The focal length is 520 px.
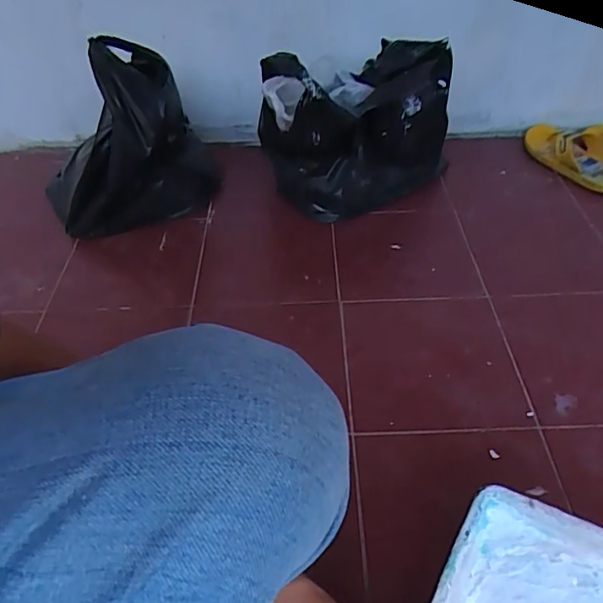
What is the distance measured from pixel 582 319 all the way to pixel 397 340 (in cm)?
24.5

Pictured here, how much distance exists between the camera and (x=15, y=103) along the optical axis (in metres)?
0.948

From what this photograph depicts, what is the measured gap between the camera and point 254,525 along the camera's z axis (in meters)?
0.147

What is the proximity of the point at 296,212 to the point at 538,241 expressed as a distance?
37.9 centimetres

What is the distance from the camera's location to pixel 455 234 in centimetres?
78.6

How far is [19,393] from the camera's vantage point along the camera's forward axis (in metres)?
0.187

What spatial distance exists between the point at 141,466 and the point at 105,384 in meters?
0.036

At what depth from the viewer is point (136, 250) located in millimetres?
821

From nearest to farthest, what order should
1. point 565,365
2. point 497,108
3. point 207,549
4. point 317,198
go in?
point 207,549 < point 565,365 < point 317,198 < point 497,108

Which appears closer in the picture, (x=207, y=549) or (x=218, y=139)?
(x=207, y=549)

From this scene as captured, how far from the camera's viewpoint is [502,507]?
38.1 centimetres

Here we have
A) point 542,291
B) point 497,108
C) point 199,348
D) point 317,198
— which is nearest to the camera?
point 199,348

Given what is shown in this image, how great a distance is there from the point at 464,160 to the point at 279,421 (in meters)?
0.888

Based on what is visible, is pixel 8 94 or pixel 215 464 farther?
pixel 8 94

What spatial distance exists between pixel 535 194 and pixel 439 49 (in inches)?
12.64

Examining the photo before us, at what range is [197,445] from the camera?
0.148 metres

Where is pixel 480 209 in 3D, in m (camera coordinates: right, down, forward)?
(0.294, -0.152, 0.849)

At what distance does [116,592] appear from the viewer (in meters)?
0.142

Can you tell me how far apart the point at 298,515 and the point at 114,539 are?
5.3 centimetres

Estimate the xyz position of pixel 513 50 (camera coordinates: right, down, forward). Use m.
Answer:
(0.376, -0.445, 0.917)

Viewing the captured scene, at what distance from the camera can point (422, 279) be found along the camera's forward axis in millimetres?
728

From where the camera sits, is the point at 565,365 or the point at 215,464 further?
the point at 565,365

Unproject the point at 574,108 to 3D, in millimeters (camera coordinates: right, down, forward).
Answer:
(559, -395, 1060)
